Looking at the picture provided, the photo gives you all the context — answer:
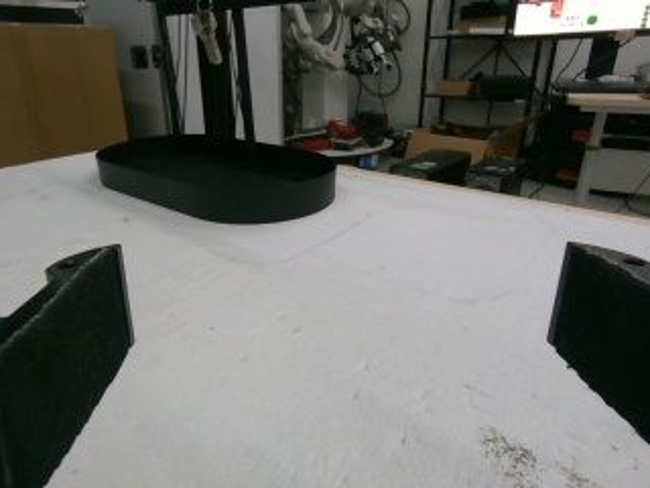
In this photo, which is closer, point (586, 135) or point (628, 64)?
point (628, 64)

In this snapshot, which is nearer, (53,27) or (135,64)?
(53,27)

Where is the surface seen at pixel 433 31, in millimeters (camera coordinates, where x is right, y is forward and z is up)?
(730, 3035, 1437)

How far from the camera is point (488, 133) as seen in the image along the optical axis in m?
2.682

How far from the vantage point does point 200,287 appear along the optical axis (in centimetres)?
26.7

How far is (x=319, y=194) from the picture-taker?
382 millimetres

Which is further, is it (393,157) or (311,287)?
(393,157)

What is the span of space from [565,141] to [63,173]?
2.654 metres

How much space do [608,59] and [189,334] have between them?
175.4cm

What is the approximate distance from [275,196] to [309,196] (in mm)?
32

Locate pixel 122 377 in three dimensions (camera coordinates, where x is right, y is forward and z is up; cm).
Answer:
(-9.1, 19.3, -6.0)

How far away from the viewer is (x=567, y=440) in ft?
0.554

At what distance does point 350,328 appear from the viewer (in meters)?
0.230

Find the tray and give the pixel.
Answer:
(218, 177)

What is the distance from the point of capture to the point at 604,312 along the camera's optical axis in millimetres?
83

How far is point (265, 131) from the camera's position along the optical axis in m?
2.629

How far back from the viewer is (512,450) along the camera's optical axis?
16.4 cm

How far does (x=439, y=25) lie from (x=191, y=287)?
322.6cm
